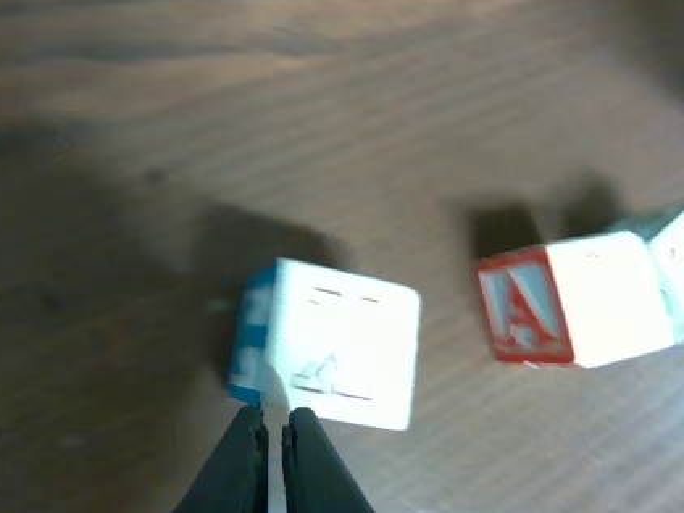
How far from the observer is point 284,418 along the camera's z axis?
9.9 centimetres

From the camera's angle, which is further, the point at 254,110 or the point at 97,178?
the point at 254,110

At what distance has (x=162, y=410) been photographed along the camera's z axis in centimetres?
11.7

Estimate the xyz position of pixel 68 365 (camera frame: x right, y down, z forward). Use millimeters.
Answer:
(-61, 24, 110)

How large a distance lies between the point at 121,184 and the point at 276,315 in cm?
5.4

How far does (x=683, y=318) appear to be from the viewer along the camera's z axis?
14.9cm

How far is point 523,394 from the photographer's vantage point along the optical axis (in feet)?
0.520

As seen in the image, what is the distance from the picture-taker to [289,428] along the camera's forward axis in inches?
3.37

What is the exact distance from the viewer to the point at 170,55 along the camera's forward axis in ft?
0.436

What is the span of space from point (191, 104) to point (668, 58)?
0.187m

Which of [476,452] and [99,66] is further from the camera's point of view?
[476,452]

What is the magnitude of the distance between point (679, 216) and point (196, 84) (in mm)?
137

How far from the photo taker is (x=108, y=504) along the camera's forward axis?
0.356 ft

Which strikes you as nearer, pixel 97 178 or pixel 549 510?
pixel 97 178

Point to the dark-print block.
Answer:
(331, 342)

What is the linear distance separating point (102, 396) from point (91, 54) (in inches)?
3.31

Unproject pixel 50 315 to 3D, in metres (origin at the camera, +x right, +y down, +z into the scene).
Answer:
(-0.065, 0.013, 0.110)

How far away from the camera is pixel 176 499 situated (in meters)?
0.115
